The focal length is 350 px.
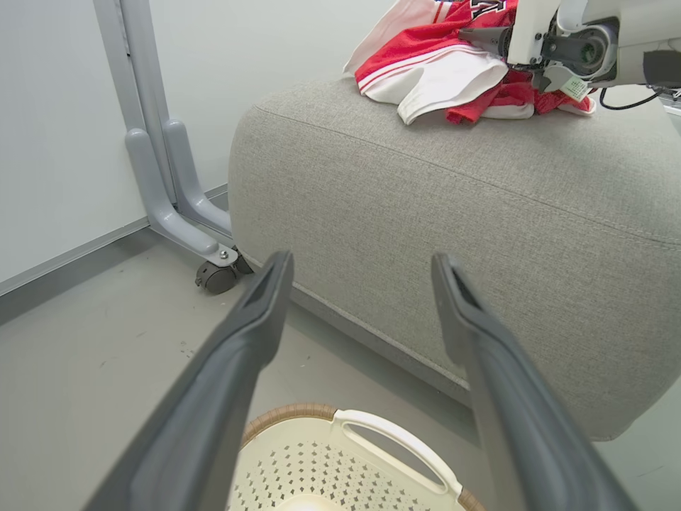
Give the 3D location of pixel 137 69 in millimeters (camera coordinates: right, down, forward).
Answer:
(-320, -295, 539)

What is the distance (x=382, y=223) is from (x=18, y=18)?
0.50m

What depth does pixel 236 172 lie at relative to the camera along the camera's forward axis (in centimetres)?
46.3

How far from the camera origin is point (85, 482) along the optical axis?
38.0 cm

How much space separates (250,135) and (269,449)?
349 mm

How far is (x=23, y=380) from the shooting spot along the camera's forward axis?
46.4 centimetres

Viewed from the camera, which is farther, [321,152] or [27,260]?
[27,260]

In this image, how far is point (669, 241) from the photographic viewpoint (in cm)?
25.5

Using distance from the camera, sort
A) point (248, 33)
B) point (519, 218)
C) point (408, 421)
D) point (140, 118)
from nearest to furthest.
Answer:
1. point (519, 218)
2. point (408, 421)
3. point (140, 118)
4. point (248, 33)

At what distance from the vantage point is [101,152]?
21.34 inches

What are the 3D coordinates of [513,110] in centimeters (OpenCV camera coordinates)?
(17.9, -15.0, 34.6)

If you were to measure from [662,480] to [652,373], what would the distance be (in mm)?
278

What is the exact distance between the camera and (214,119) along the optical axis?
27.04 inches

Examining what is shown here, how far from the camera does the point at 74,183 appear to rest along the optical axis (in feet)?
1.73

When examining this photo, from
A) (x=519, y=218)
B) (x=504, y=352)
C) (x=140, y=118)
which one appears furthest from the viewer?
(x=140, y=118)

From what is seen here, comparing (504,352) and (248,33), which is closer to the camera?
(504,352)

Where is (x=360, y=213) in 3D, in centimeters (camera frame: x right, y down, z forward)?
(2.1, -4.4, 36.2)

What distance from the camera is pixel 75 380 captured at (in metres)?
0.47

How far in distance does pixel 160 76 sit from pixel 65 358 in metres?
0.46

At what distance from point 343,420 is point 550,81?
0.36 m

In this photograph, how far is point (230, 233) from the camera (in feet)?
2.18

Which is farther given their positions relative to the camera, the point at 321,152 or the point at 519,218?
the point at 321,152

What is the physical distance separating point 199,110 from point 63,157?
9.63 inches
